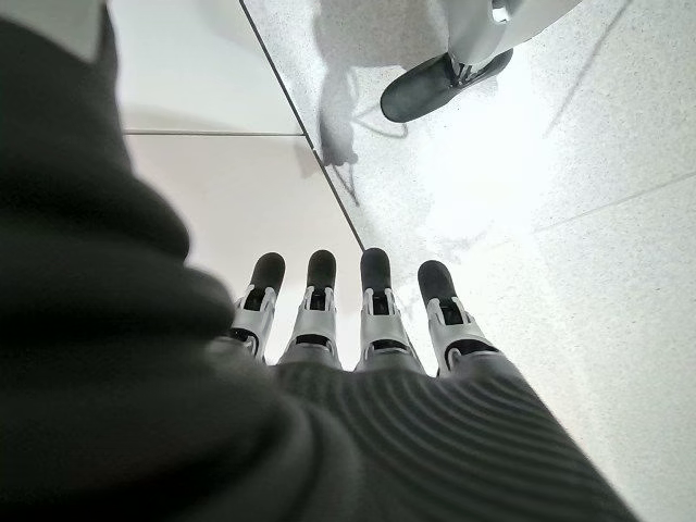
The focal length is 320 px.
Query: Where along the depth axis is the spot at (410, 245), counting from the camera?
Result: Approx. 56.3 centimeters
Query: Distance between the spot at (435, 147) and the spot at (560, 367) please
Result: Approx. 43.9 centimeters
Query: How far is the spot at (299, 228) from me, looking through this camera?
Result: Approx. 35.0 centimeters
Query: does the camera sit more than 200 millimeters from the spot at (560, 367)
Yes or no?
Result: Yes
